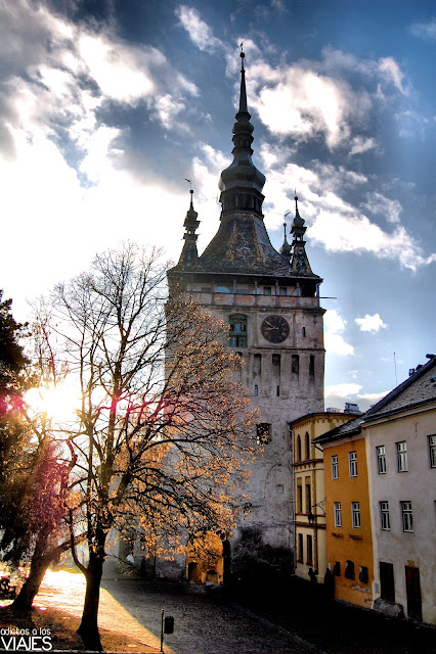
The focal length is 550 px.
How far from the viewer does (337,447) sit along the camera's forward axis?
2909 cm

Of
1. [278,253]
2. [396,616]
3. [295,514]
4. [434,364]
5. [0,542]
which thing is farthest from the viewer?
[278,253]

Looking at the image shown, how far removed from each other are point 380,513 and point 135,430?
42.5ft

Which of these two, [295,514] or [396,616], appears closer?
[396,616]

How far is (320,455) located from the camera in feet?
107

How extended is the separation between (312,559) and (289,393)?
458 inches

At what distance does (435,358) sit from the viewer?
2577cm

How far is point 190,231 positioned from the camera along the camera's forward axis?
1779 inches

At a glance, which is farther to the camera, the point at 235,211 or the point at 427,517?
the point at 235,211

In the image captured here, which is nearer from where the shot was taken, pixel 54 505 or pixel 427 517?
pixel 54 505

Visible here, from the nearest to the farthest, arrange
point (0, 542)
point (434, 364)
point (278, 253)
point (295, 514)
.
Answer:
point (0, 542), point (434, 364), point (295, 514), point (278, 253)

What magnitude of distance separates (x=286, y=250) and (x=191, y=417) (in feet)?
72.7

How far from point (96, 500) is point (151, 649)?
4.94m

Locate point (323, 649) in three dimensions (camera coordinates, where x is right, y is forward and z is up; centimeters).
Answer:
(336, 1756, -1025)

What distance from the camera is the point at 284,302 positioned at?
41812 millimetres

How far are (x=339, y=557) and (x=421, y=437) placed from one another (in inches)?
381

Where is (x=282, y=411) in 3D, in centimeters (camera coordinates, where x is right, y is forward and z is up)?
(463, 3941, -602)

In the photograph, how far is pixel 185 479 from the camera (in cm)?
1731

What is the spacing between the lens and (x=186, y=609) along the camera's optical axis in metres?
25.3

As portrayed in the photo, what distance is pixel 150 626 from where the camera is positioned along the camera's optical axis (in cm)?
2036

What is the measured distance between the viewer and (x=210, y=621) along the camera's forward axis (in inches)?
891

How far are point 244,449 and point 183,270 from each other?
24.6 meters

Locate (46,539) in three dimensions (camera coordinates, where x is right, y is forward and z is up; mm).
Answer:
(-5153, 16625, -6384)
